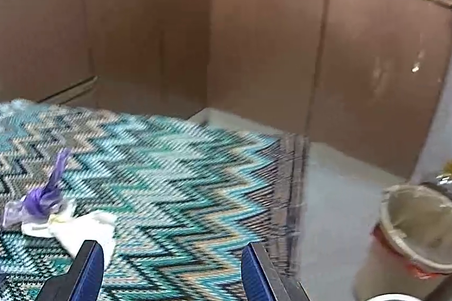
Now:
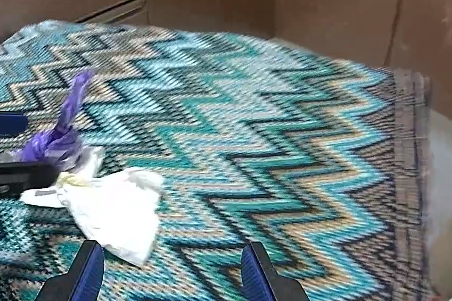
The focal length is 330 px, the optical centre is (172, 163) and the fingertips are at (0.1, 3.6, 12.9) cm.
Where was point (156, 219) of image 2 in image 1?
[113, 242]
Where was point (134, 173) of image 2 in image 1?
[97, 214]
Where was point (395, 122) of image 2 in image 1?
[277, 172]
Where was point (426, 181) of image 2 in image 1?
[299, 209]
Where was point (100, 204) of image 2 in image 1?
[77, 234]
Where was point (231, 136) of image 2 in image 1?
[159, 191]
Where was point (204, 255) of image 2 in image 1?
[144, 262]
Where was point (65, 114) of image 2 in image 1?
[53, 177]
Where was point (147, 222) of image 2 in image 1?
[108, 244]
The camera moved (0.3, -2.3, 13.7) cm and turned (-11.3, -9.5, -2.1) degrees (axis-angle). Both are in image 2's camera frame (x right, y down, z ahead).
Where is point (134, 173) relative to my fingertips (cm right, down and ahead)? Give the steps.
Same point in image 1: (97, 214)
Lens distortion: too large to triangulate
Depth ≈ 22.7 cm
Right of the camera = (x - centre x) × depth / focal length = (134 - 172) × 22.7 / 330 = -2.6 cm
Down from the camera = (y - centre y) × depth / focal length = (173 - 163) × 22.7 / 330 = 0.7 cm
From the fingertips = (right, down, depth) - fingertips = (-2.6, 0.7, 22.7) - (0.1, 3.6, 12.9) = (-2.7, -2.9, 9.8) cm
Is that point where the fingertips would close? no
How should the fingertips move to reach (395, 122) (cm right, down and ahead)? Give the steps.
Same point in image 1: (277, 172)
Lens distortion: too large to triangulate
Depth ≈ 24.8 cm
Right of the camera ≈ 20.3 cm
Down from the camera ≈ -3.8 cm
From the fingertips = (right, down, depth) - fingertips = (20.3, -3.8, 24.8) - (0.1, 3.6, 12.9) = (20.2, -7.4, 11.9) cm
Is that point where the fingertips would close? no
